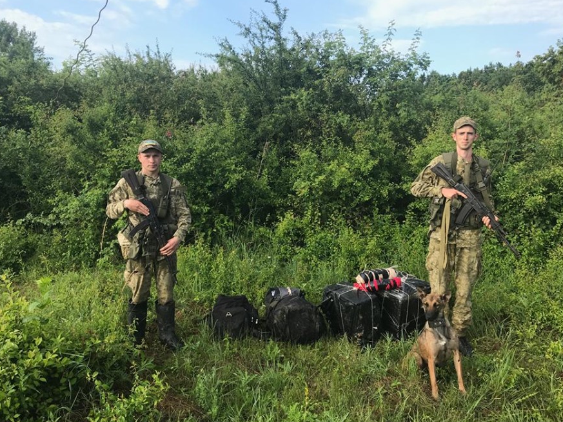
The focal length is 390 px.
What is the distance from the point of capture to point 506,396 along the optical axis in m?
3.09

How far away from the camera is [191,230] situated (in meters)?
6.32

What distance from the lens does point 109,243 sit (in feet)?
19.2

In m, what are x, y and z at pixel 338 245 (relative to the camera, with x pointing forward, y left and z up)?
(5.79, -0.85, -0.51)

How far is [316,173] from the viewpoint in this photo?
664 centimetres

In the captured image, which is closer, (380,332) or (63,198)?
(380,332)

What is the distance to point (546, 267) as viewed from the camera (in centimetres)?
509

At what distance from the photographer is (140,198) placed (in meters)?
3.69

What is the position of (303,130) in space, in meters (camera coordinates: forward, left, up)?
(7.91, -0.44, 1.62)

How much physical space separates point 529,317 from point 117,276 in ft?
16.1

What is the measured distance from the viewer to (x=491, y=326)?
417cm

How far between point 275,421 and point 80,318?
1869 mm

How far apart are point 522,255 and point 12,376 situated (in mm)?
5867

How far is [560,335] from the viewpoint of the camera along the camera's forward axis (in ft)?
13.1

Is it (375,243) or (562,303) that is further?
(375,243)

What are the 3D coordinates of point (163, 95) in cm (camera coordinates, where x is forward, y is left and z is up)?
(927, 274, 269)

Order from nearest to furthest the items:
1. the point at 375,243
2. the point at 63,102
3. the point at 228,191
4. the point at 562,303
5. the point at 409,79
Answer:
the point at 562,303 < the point at 375,243 < the point at 228,191 < the point at 409,79 < the point at 63,102

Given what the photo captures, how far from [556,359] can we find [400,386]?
5.12 ft

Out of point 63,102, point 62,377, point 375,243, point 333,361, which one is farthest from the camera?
point 63,102

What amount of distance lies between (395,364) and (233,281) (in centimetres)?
234

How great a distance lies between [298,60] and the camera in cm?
847

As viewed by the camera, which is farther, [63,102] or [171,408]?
[63,102]

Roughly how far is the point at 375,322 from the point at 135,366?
2.23 m
